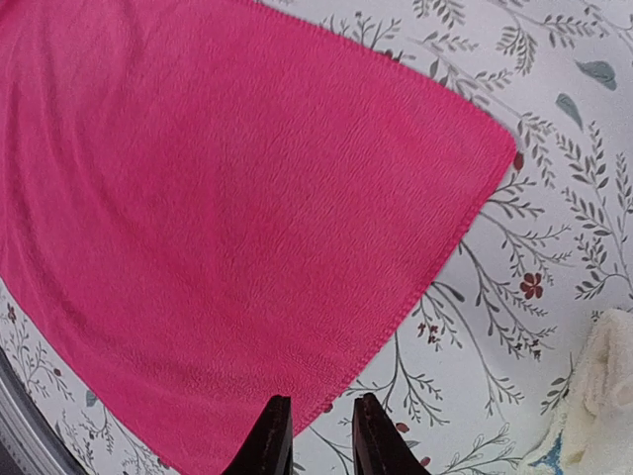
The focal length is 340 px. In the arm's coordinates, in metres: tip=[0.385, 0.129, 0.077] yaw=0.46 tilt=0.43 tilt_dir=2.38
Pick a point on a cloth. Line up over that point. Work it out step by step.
Cloth: pixel (586, 415)
Where the gripper would land: (343, 335)
Error right in the picture: about 0.138 m
Error up in the picture: about -0.050 m
Picture right, in the arm's axes = (cos(yaw), sin(yaw)) = (cos(0.46), sin(0.46)) = (0.896, 0.444)
Picture up, in the arm's axes = (-sin(yaw), cos(yaw)) = (-0.444, 0.896)
Move = error right * picture right + error up * picture up = 0.138 * (0.896, 0.444) + (-0.050) * (-0.444, 0.896) = (0.146, 0.016) m
New position = tip + move = (0.385, 0.129) + (0.146, 0.016) = (0.531, 0.145) m
Distance to move = sqrt(0.146^2 + 0.016^2) = 0.147 m
Lined up before the move (within 0.02 m)? 0.147 >= 0.02, so no
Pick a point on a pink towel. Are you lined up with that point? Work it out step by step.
Pink towel: pixel (238, 192)
Where the gripper would land: (343, 335)
Error right in the picture: about -0.052 m
Error up in the picture: about 0.074 m
Picture right, in the arm's axes = (cos(yaw), sin(yaw)) = (cos(0.46), sin(0.46)) = (0.896, 0.444)
Picture up, in the arm's axes = (-sin(yaw), cos(yaw)) = (-0.444, 0.896)
Move = error right * picture right + error up * picture up = -0.052 * (0.896, 0.444) + 0.074 * (-0.444, 0.896) = (-0.079, 0.043) m
New position = tip + move = (0.385, 0.129) + (-0.079, 0.043) = (0.306, 0.172) m
Distance to move = sqrt((-0.079)^2 + 0.043^2) = 0.090 m
Lined up (within 0.02 m)? 0.090 >= 0.02, so no
